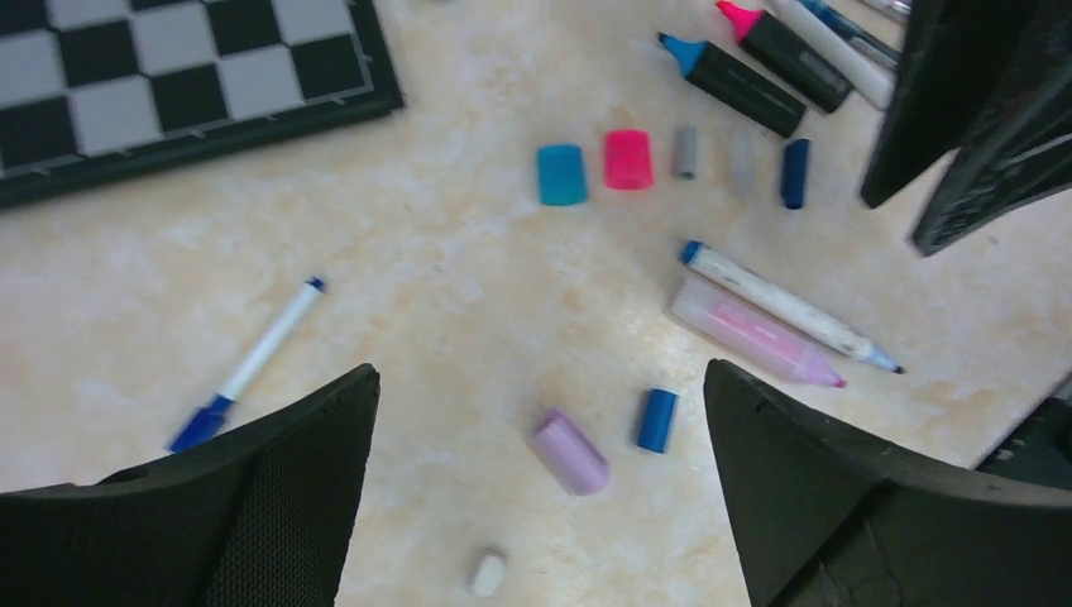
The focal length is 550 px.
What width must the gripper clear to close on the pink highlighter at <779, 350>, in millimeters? roughly 23 millimeters
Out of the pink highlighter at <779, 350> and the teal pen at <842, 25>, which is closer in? the pink highlighter
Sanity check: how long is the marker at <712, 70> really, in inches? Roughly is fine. roughly 4 inches
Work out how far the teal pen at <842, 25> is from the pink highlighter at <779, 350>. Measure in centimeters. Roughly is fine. roughly 22 centimeters
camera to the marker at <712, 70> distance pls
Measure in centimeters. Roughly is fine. roughly 32 centimeters
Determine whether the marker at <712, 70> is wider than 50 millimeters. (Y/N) N
